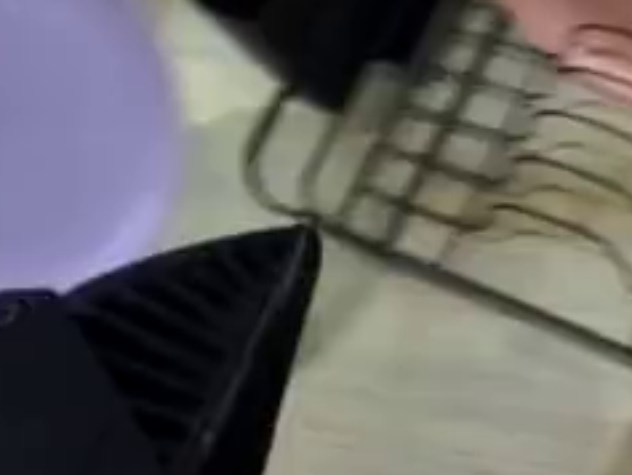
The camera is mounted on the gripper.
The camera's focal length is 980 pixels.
Of the surface at (278, 134) and the surface at (169, 300), the one nearer the lens is the surface at (169, 300).
Out of the surface at (241, 190) and the surface at (596, 393), the one further from the camera is the surface at (241, 190).
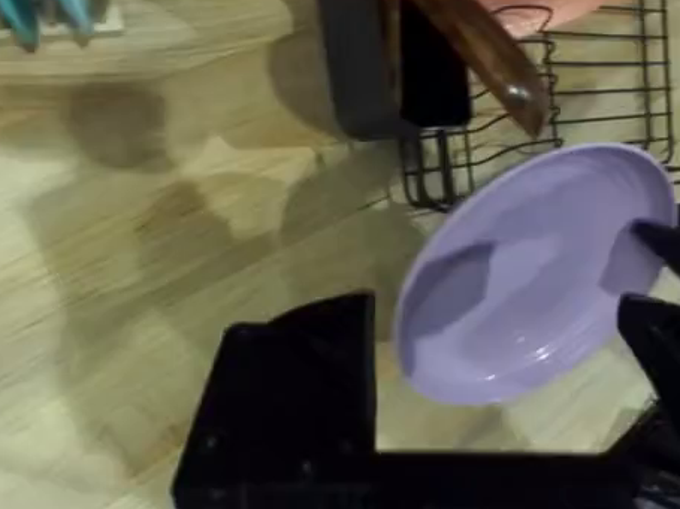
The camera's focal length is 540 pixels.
Of the plate at (529, 269) and the surface at (334, 191), the one nearer the lens is the plate at (529, 269).
Out of the surface at (555, 327) and the surface at (476, 139), the one further from the camera is the surface at (476, 139).
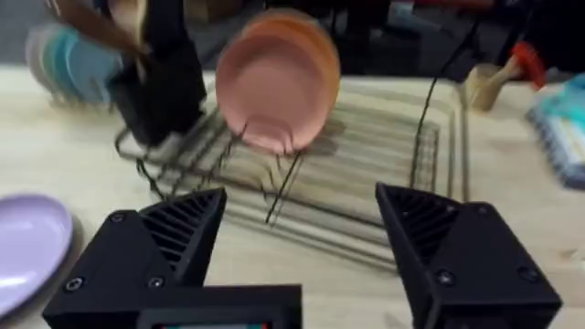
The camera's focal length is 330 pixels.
Of the surface at (69, 97) and the surface at (22, 34), the one nearer the lens is the surface at (69, 97).
Out of the surface at (254, 129) and the surface at (403, 57), the one further from the camera is the surface at (403, 57).
